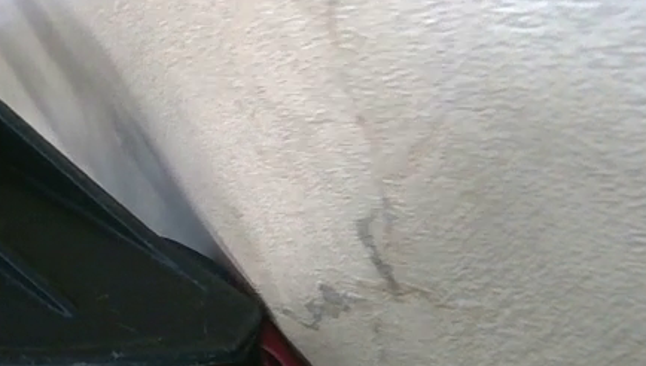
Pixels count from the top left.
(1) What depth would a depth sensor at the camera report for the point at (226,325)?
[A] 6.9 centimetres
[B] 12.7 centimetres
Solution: [B]
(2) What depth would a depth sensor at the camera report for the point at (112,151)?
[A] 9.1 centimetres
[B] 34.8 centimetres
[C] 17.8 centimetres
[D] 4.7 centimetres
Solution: [C]
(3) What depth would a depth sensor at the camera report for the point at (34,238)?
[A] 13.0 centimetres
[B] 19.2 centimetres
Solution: [A]
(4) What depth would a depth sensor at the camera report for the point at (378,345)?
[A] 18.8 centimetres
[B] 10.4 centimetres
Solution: [B]
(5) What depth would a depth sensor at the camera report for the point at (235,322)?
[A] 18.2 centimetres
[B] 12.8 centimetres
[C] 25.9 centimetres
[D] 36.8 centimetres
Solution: [B]
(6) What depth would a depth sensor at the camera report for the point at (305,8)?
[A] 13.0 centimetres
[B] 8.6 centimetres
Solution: [B]
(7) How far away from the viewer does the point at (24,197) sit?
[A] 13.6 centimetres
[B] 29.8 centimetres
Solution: [A]
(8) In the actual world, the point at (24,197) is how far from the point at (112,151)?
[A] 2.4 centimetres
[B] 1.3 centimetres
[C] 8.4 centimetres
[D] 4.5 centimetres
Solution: [D]
